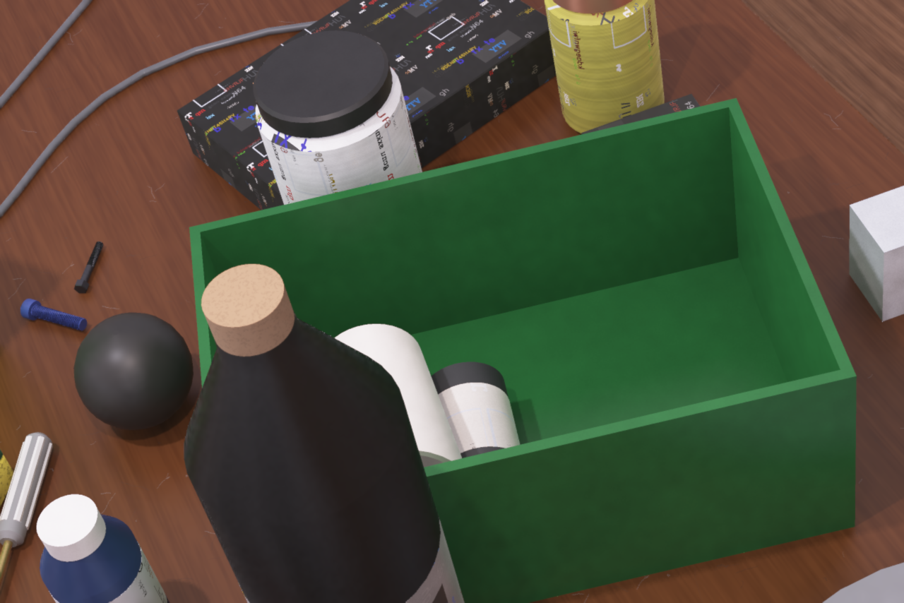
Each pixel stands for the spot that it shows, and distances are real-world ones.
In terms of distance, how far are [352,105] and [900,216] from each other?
0.986ft

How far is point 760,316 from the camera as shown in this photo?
3.161 feet

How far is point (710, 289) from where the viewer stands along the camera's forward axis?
983 millimetres

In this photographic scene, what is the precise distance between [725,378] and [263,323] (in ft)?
1.325

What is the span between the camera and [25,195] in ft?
3.751

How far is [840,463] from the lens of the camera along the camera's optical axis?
82.4 cm

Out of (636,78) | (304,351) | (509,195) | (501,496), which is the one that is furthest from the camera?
(636,78)

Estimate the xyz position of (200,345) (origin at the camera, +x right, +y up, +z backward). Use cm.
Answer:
(-12.6, -2.2, -85.9)

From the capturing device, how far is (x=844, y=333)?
0.949 m

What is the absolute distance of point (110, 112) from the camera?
118.8 centimetres

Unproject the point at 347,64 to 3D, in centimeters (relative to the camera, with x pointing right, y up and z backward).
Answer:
(-5.7, 12.9, -93.5)

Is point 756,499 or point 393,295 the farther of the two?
point 393,295

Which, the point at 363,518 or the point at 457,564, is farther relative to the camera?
the point at 457,564

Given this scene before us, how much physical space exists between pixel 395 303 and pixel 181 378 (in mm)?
127

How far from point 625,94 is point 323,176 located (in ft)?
0.719

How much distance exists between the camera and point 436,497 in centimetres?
79.2

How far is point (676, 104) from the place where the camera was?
1055 mm
